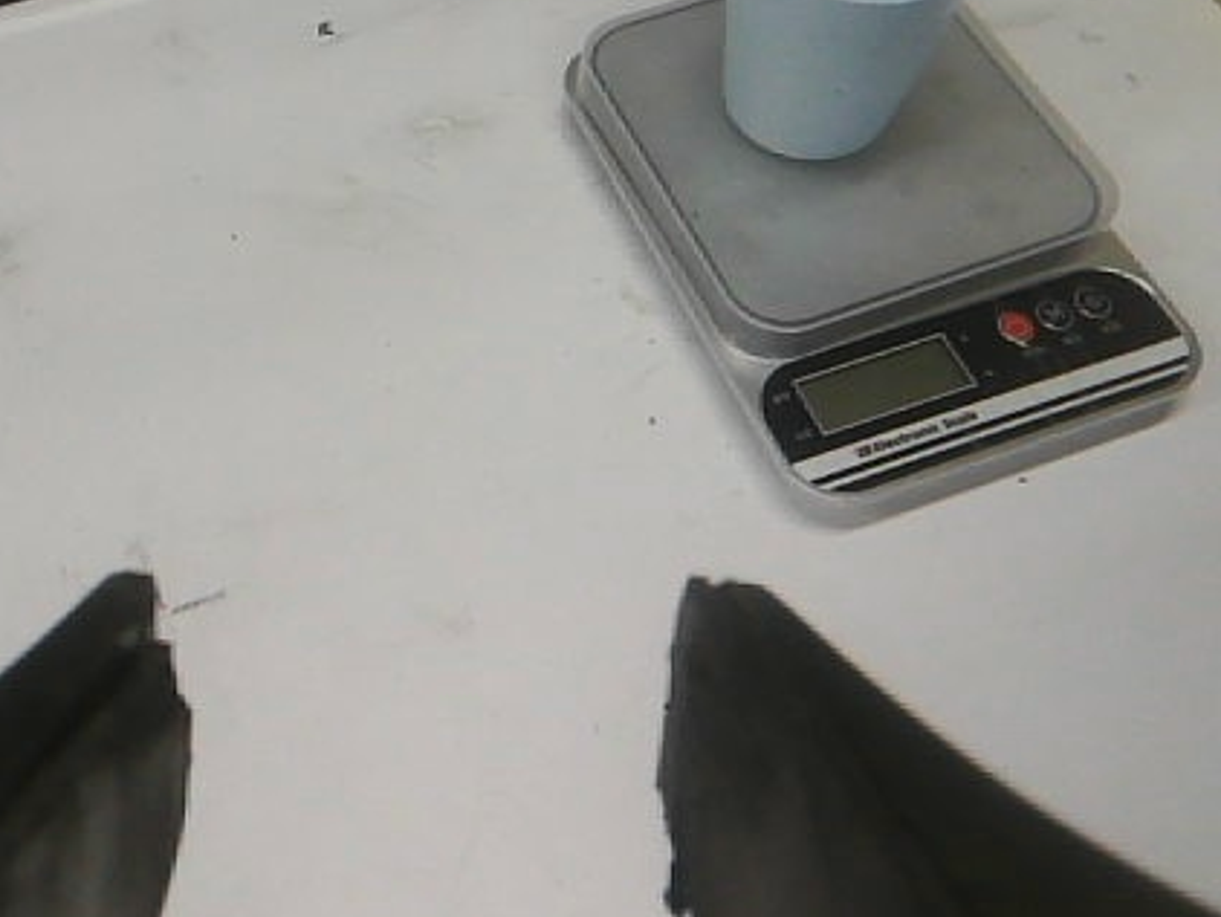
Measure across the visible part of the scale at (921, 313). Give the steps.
Real span ≈ 14.7 cm
Opposite edges: (698, 327), (1058, 118)
Span in the image = √((1058 − 698)² + (327 − 118)²) = 416 px
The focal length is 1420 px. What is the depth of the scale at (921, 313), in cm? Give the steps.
Depth = focal length × real span / span in the image = 1420 × 14.7 / 416 = 50.2 cm
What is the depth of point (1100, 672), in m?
0.414
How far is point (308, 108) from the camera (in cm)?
54.3
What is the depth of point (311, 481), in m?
0.452
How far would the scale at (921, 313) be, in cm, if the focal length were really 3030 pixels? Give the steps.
Depth = focal length × real span / span in the image = 3030 × 14.7 / 416 = 107.1 cm
